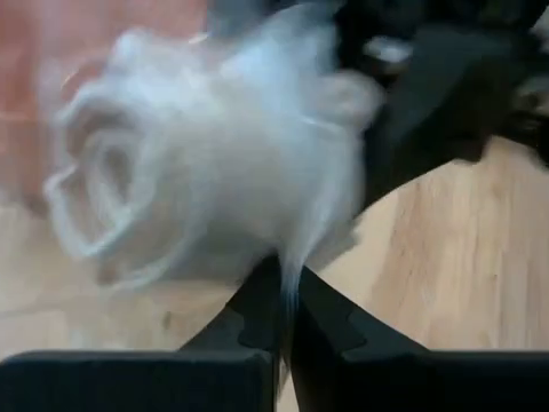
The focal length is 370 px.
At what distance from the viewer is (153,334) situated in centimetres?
25.9

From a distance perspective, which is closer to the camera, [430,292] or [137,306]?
[137,306]

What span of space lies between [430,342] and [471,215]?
0.473 ft

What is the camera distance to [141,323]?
26.3cm

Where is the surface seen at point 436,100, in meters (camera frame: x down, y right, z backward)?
(-0.033, 0.050, -0.119)

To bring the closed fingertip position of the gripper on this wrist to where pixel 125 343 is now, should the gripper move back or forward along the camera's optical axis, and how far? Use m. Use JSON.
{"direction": "forward", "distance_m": 0.142}

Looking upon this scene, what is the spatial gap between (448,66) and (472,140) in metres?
0.03

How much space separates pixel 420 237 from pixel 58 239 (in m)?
0.31

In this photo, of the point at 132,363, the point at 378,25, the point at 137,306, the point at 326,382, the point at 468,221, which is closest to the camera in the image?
the point at 132,363

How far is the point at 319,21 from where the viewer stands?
5.45 inches

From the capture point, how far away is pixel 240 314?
0.229 ft

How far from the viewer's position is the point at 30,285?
0.27 meters

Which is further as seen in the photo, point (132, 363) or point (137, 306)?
point (137, 306)

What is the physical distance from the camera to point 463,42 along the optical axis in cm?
11.5

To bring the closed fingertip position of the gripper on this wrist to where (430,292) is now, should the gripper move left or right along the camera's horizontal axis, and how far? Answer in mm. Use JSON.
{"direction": "right", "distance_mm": 126}

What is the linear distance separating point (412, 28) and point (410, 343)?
12.2 centimetres

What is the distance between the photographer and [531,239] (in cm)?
36.2

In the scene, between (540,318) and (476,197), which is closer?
(540,318)

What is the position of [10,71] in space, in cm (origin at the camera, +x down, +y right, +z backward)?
(-13.2, -25.9, -34.3)

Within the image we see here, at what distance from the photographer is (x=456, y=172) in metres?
0.40

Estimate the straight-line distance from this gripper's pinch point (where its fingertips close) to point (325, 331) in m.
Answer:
0.04

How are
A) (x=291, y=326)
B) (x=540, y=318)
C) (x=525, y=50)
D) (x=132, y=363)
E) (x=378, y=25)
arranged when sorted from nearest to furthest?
(x=132, y=363) → (x=291, y=326) → (x=525, y=50) → (x=378, y=25) → (x=540, y=318)

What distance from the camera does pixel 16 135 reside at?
219 mm

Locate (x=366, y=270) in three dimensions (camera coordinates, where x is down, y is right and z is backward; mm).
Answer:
(54, 76, -316)

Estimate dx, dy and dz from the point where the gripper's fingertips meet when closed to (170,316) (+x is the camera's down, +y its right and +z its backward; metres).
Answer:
(0.062, -0.079, -0.159)

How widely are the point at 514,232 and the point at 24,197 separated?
44.9 cm

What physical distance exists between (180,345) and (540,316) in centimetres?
28.9
